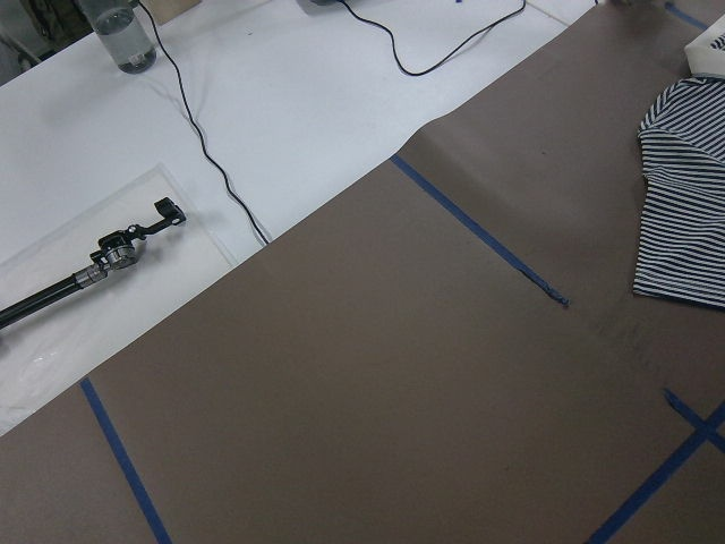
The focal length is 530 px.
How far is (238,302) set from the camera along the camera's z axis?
21.48 inches

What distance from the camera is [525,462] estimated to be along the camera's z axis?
1.430 feet

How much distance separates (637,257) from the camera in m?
0.506

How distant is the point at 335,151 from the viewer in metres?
0.760

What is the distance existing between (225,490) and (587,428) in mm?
314

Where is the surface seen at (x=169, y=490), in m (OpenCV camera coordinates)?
(-0.172, 0.191, 0.467)

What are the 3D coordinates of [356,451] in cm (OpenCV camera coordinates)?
(-0.6, 15.4, 46.0)

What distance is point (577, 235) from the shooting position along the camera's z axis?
1.724 feet

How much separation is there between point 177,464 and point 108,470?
0.218ft

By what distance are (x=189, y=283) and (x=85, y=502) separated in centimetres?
28.9

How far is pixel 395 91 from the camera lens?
800 mm

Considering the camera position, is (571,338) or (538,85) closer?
(571,338)

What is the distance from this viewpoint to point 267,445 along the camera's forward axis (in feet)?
1.552

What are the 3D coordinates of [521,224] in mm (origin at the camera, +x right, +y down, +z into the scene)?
(162, -51, 540)

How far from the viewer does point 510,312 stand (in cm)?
49.8

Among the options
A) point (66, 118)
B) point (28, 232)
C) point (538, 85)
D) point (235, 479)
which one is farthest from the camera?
point (66, 118)

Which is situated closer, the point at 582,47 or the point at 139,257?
the point at 582,47

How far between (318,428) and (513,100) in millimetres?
431

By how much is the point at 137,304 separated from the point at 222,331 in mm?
212

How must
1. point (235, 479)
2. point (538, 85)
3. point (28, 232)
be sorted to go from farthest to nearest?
point (28, 232)
point (538, 85)
point (235, 479)

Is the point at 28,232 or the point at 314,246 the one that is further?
the point at 28,232

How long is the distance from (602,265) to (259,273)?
343 mm

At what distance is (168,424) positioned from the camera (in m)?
0.496
